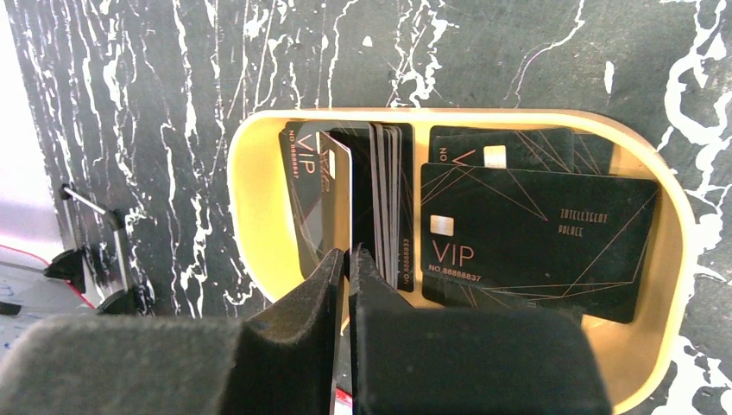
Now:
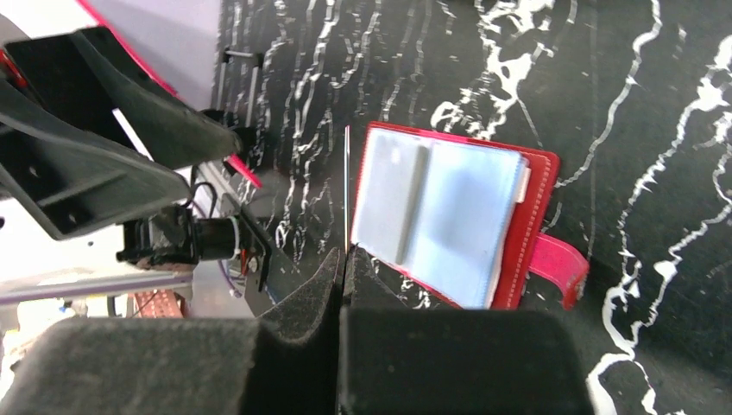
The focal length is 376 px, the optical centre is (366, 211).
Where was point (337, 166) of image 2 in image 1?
hidden
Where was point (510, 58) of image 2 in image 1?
hidden
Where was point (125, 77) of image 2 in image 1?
moved
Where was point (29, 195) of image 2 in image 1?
moved
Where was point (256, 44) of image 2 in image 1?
[106, 196]
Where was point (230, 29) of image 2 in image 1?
[58, 159]
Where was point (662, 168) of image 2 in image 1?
out of view
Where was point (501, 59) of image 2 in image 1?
hidden
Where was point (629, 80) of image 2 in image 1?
out of view
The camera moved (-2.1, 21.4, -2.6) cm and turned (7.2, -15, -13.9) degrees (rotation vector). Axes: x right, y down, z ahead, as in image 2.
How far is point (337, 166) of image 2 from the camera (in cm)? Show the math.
Same point in image 1: hidden, so can't triangulate
Depth ≈ 35.2 cm
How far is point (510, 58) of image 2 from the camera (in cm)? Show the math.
Same point in image 1: hidden, so can't triangulate
Depth ≈ 20.9 cm
